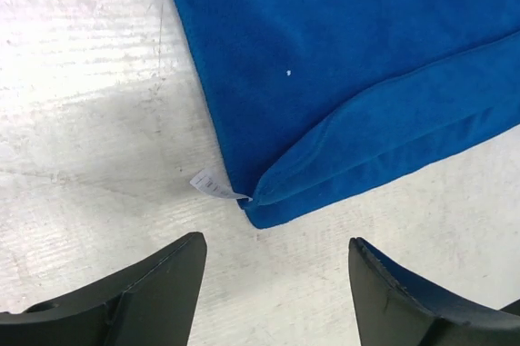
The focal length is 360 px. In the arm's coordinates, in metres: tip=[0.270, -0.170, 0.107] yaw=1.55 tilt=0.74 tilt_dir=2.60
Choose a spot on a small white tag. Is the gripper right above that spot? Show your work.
Small white tag: at (209, 182)
Spot straight below the gripper: (220, 194)
Error right in the image ~ -0.006 m
Error up in the image ~ 0.008 m
Image right, in the arm's axes = (cos(yaw), sin(yaw)) = (cos(1.55), sin(1.55)) = (0.021, 1.000)
Image up, in the arm's axes = (-sin(yaw), cos(yaw)) = (-1.000, 0.021)
Move = error right * image right + error up * image up = -0.006 * (0.021, 1.000) + 0.008 * (-1.000, 0.021) = (-0.008, -0.006) m
Target = tip + move = (0.270, -0.170) + (-0.008, -0.006) = (0.262, -0.176) m
Distance to move = sqrt((-0.008)**2 + (-0.006)**2) = 0.010 m
Lined up (within 0.02 m)? 0.010 < 0.02, so yes
